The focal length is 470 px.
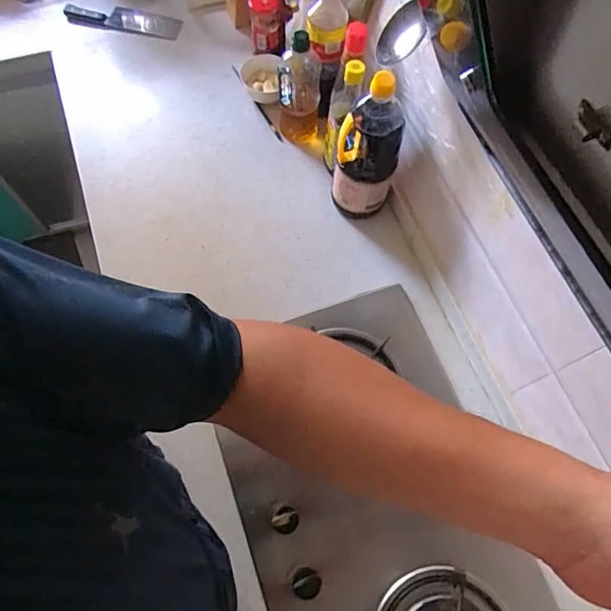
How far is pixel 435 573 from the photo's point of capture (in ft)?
2.29

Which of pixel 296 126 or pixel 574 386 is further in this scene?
pixel 296 126

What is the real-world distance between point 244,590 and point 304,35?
913mm

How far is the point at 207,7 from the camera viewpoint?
44.90 inches

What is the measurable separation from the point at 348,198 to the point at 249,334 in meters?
0.60

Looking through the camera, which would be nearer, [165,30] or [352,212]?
[352,212]

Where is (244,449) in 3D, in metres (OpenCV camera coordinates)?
(-0.141, 0.334, 1.095)

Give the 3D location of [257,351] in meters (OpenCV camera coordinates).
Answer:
(-0.034, 0.032, 0.332)

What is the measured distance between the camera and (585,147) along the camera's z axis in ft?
1.40

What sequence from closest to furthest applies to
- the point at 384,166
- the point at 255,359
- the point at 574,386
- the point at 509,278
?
the point at 255,359
the point at 574,386
the point at 509,278
the point at 384,166

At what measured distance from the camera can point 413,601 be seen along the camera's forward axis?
67.8cm

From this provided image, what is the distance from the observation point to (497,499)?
0.27m

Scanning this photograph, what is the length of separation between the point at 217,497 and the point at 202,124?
2.483 ft

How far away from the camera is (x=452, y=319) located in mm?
840

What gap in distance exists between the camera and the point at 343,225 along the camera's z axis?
936 mm

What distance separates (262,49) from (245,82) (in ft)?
0.31

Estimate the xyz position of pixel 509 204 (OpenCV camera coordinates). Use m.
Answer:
(0.273, -0.135, 0.633)

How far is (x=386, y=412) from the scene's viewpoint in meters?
0.30

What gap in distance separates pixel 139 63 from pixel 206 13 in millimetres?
213

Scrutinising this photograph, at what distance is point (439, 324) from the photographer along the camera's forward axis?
0.84m

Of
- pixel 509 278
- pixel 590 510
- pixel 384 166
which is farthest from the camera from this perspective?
pixel 384 166

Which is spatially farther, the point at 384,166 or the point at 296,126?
the point at 296,126

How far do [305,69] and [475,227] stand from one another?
455mm
